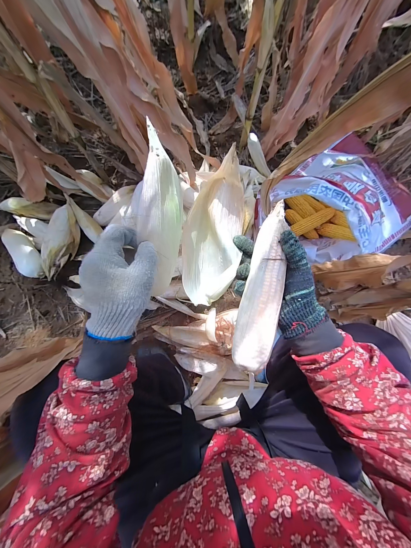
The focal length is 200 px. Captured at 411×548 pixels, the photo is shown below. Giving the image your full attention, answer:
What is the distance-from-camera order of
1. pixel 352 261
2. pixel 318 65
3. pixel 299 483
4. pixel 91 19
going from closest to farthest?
pixel 299 483, pixel 91 19, pixel 352 261, pixel 318 65

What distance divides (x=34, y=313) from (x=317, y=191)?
103.7cm

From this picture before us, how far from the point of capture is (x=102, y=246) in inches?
8.57

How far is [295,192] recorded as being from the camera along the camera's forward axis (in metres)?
0.606

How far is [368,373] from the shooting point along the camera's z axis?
0.859 ft

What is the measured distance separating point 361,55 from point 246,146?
15.79 inches

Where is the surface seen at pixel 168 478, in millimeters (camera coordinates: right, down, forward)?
(-60, 336, 322)

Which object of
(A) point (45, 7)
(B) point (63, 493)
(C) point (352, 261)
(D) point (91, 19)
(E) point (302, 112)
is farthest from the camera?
(E) point (302, 112)

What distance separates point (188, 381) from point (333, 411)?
0.431 meters

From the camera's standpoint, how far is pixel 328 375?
0.881ft

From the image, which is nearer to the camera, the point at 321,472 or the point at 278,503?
the point at 278,503

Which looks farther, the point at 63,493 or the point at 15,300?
the point at 15,300

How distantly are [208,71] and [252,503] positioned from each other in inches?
65.69

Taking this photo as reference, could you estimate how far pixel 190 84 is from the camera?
37.73 inches

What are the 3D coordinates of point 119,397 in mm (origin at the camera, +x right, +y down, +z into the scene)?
(-104, 149, 237)

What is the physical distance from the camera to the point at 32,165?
2.048ft

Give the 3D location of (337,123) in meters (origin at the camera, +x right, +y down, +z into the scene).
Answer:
(0.215, -0.245, 0.319)

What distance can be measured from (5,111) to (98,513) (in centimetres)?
80.8

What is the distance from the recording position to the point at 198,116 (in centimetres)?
103.5

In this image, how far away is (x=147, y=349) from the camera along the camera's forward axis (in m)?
0.670

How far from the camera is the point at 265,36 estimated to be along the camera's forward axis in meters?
0.524

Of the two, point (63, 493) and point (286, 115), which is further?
point (286, 115)

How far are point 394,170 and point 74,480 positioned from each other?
1.398 m
